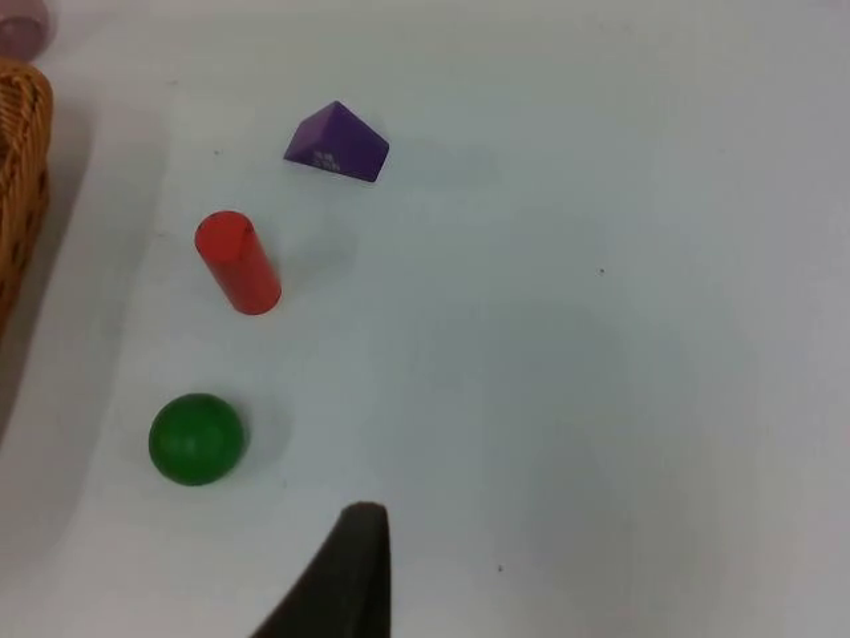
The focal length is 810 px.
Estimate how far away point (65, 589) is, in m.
0.39
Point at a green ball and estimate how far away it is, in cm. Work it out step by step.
Location: (199, 437)
Edge pixels: (162, 473), (229, 405)
Size in the image = √((229 − 162)² + (473 − 405)²) = 95 px
Real size ≈ 4.4 cm
Distance from the camera = focal length × real size / size in the image = 810 × 4.4 / 95 = 37.5 cm
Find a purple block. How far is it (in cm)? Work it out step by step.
Location: (332, 140)
Edge pixels: (298, 127), (388, 150)
Size in the image = √((388 − 298)² + (150 − 127)²) = 93 px
Real size ≈ 5.5 cm
Distance from the camera = focal length × real size / size in the image = 810 × 5.5 / 93 = 47.9 cm
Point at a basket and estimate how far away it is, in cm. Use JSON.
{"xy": [24, 89], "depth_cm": 43.5}
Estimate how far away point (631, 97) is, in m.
0.49
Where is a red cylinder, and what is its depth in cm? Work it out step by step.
Location: (229, 246)
Edge pixels: (214, 275), (263, 250)
Size in the image = √((263 − 214)² + (275 − 250)²) = 55 px
Real size ≈ 2.7 cm
Distance from the camera = focal length × real size / size in the image = 810 × 2.7 / 55 = 39.8 cm
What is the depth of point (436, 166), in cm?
48.0
